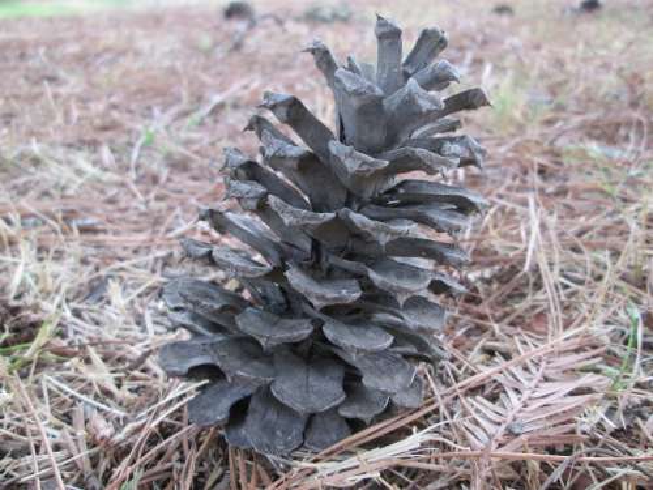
> The dark gray pine cone near x=329, y=256 further away than the spot at pixel x=490, y=332? (Y/N)
N
> Guess how far the spot at pixel x=400, y=68 is from the lens. [inches] No need to be exact.
8
> Less than 6 inches from the camera: is that where the spot at pixel x=378, y=140 is? (Y/N)
N
> Please report the distance between the lens and the spot at pixel x=637, y=366. [inches] No need to be exact.
9
